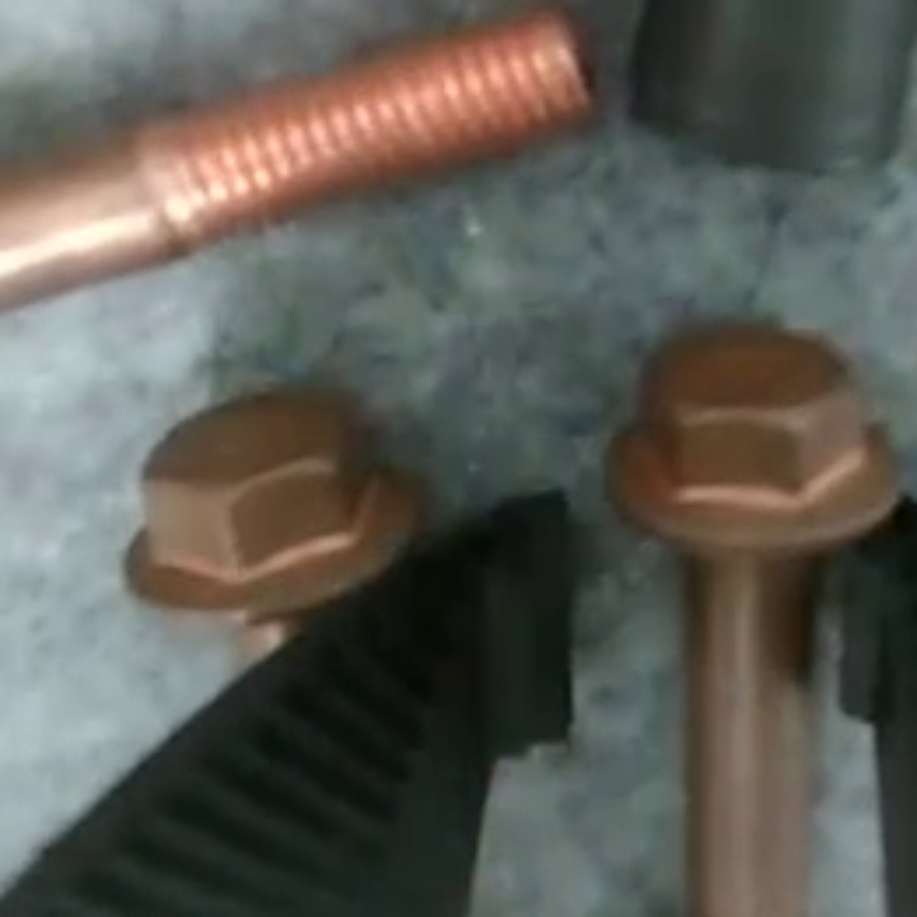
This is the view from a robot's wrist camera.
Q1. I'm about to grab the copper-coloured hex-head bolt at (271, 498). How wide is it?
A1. About 1.8 cm.

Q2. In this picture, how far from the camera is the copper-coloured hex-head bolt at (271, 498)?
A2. About 10.5 cm.

